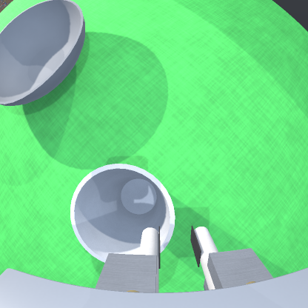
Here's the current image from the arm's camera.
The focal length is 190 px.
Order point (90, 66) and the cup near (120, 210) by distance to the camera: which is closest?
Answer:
The cup near (120, 210).
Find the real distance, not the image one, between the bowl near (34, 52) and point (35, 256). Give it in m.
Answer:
Approx. 0.318 m.
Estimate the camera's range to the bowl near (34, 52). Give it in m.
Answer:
Approx. 0.242 m.
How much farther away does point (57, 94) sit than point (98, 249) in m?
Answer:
Approx. 0.120 m.
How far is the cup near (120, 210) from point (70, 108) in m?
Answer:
Approx. 0.147 m.
